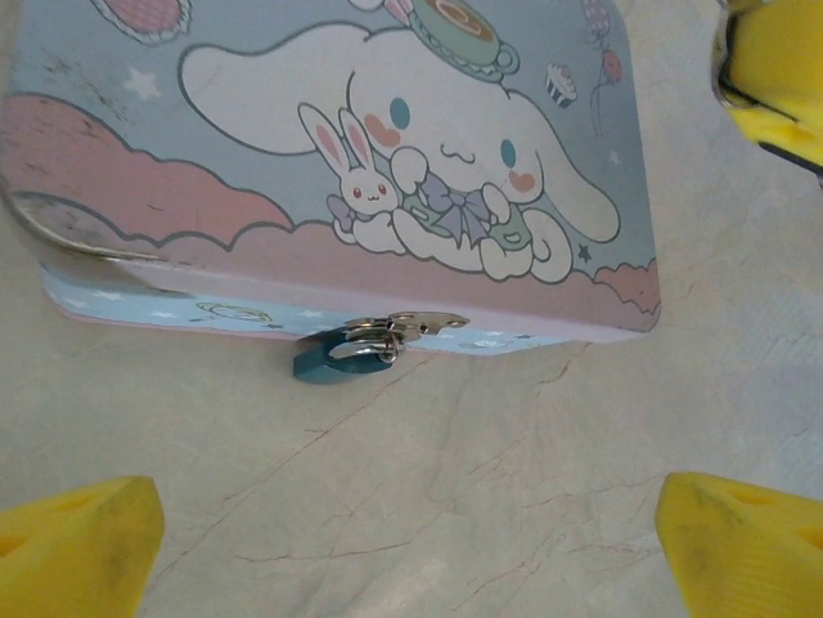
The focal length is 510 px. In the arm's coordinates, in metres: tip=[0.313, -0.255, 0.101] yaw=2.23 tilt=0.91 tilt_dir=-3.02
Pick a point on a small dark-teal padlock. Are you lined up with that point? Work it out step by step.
Small dark-teal padlock: pixel (337, 361)
Spot straight below the gripper: (263, 486)
Error right in the picture ~ 0.009 m
Error up in the picture ~ 0.036 m
Picture right, in the arm's axes = (cos(yaw), sin(yaw)) = (cos(2.23), sin(2.23)) = (-0.612, 0.790)
Picture up, in the arm's axes = (-sin(yaw), cos(yaw)) = (-0.790, -0.612)
Move = error right * picture right + error up * picture up = 0.009 * (-0.612, 0.790) + 0.036 * (-0.790, -0.612) = (-0.034, -0.015) m
Target = tip + move = (0.313, -0.255) + (-0.034, -0.015) = (0.279, -0.270) m
Distance to move = sqrt((-0.034)**2 + (-0.015)**2) = 0.037 m
Lined up (within 0.02 m)? 0.037 >= 0.02, so no
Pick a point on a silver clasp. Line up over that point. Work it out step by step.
Silver clasp: pixel (414, 325)
Spot straight below the gripper: (263, 486)
Error right in the picture ~ 0.017 m
Error up in the picture ~ 0.042 m
Picture right, in the arm's axes = (cos(yaw), sin(yaw)) = (cos(2.23), sin(2.23)) = (-0.612, 0.790)
Picture up, in the arm's axes = (-sin(yaw), cos(yaw)) = (-0.790, -0.612)
Move = error right * picture right + error up * picture up = 0.017 * (-0.612, 0.790) + 0.042 * (-0.790, -0.612) = (-0.044, -0.012) m
Target = tip + move = (0.313, -0.255) + (-0.044, -0.012) = (0.269, -0.267) m
Distance to move = sqrt((-0.044)**2 + (-0.012)**2) = 0.046 m
Lined up before moving (within 0.02 m)? 0.046 >= 0.02, so no
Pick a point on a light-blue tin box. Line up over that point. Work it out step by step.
Light-blue tin box: pixel (257, 77)
Spot straight below the gripper: (263, 486)
Error right in the picture ~ -0.034 m
Error up in the picture ~ 0.082 m
Picture right, in the arm's axes = (cos(yaw), sin(yaw)) = (cos(2.23), sin(2.23)) = (-0.612, 0.790)
Picture up, in the arm's axes = (-sin(yaw), cos(yaw)) = (-0.790, -0.612)
Move = error right * picture right + error up * picture up = -0.034 * (-0.612, 0.790) + 0.082 * (-0.790, -0.612) = (-0.044, -0.077) m
Target = tip + move = (0.313, -0.255) + (-0.044, -0.077) = (0.269, -0.332) m
Distance to move = sqrt((-0.044)**2 + (-0.077)**2) = 0.089 m
Lined up before moving (within 0.02 m)? 0.089 >= 0.02, so no
